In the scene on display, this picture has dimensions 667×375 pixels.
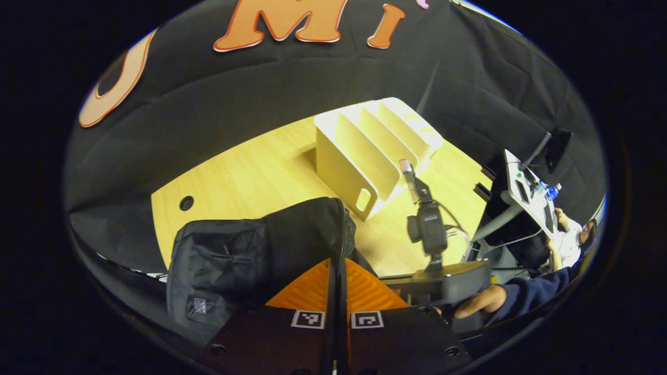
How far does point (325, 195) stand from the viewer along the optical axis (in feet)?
1.640

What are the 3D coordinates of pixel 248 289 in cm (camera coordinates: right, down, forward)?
(-16.9, 22.9, 27.9)

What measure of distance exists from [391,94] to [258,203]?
936 millimetres

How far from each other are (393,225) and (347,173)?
214mm

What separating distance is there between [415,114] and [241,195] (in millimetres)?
605

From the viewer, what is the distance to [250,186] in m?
0.484

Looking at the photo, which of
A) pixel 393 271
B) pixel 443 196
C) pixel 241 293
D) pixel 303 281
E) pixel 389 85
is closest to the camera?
pixel 303 281

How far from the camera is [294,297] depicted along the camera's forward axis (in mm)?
83

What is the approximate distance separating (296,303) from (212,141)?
0.601 metres

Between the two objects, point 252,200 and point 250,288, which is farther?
point 252,200

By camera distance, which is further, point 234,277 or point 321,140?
point 321,140

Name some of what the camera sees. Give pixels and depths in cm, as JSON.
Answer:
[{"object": "cream bookshelf", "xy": [368, 151], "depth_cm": 42.4}, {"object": "black schoolbag", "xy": [244, 260], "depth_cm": 31.6}, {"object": "pale wooden table", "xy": [244, 176], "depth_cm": 50.3}]

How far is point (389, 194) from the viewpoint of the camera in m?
0.446

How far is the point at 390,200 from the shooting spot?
20.35 inches

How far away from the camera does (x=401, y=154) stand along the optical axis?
0.462 m

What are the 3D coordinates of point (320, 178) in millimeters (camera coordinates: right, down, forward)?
(-39, -32, 535)

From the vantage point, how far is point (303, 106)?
0.620 metres

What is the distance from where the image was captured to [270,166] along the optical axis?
1.764 feet
